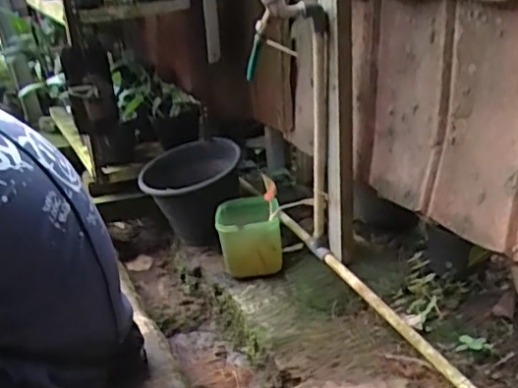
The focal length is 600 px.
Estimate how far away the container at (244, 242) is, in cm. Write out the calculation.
Endpoints: (248, 196), (248, 277)
Real size ≈ 20.2 cm
Size in pixels = 277 - 196 = 81 px
Distance from the camera = focal length · real size / size in pixels = 600 · 20.2 / 81 = 149.6 cm
